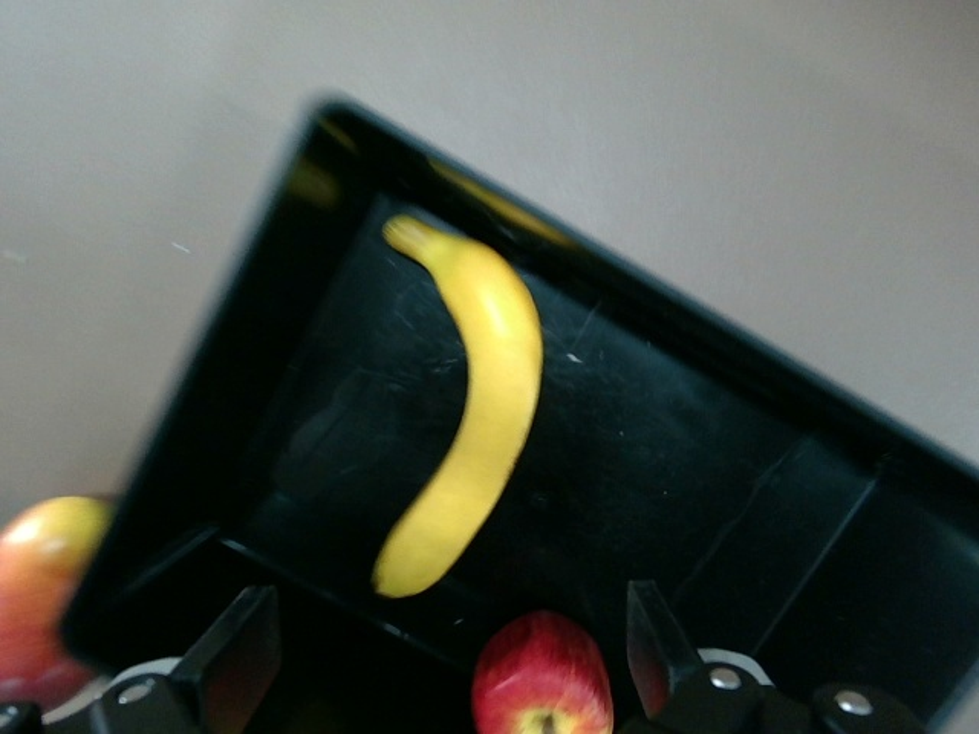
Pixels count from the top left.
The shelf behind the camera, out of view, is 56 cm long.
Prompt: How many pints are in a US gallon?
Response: 8 pints

Prompt: remaining end effector advance to the red-yellow fruit near (40, 589), in centimeters?
Response: 11.6 centimetres

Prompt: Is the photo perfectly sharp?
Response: No, it looks a bit soft and blurry in places.

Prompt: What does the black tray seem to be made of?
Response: It seems to be made of plastic.

Prompt: What's the lateral misalignment of the red-yellow fruit near (40, 589) relative to the jaws, in centimeters?
Response: 21.0 centimetres left

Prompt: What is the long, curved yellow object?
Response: A banana

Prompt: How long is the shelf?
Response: The shelf is 56 cm long.

